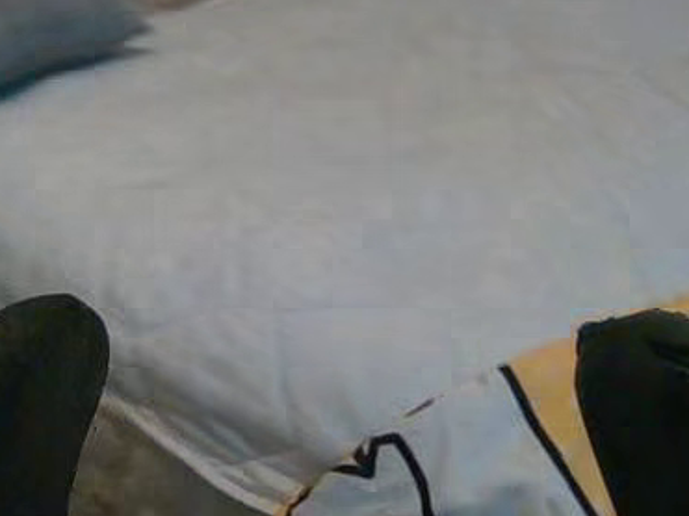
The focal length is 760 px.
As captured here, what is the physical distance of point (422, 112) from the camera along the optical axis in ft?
2.607

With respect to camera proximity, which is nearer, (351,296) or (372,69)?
(351,296)

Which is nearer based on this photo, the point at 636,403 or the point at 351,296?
the point at 636,403

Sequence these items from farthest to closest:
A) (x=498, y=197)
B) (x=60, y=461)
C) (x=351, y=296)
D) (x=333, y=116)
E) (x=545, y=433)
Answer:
(x=333, y=116), (x=498, y=197), (x=351, y=296), (x=545, y=433), (x=60, y=461)

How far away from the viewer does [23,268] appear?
60.5 cm

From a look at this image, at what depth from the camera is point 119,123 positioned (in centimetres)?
78.5

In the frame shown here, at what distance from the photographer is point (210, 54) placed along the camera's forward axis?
962 millimetres

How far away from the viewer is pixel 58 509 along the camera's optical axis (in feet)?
0.278

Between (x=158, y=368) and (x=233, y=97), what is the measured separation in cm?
40.6

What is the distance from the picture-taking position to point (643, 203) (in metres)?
0.621

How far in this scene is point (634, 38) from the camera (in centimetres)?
98.4

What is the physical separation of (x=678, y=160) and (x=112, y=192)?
49.1cm

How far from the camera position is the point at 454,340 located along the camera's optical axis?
47.9 centimetres

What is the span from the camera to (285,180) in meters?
0.665

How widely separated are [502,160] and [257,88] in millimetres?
309

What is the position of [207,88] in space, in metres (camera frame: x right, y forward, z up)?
(-0.157, 0.863, 0.192)

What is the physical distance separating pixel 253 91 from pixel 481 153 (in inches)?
11.09

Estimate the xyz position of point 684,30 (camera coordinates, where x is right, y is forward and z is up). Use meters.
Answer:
(0.421, 0.998, 0.283)

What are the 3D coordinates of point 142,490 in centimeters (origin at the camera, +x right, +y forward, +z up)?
(-15.2, 55.8, -17.5)

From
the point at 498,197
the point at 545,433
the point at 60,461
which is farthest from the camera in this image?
the point at 498,197

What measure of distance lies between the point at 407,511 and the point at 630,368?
0.336m

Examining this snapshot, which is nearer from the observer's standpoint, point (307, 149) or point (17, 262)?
point (17, 262)

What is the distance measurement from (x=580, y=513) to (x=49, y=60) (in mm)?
761
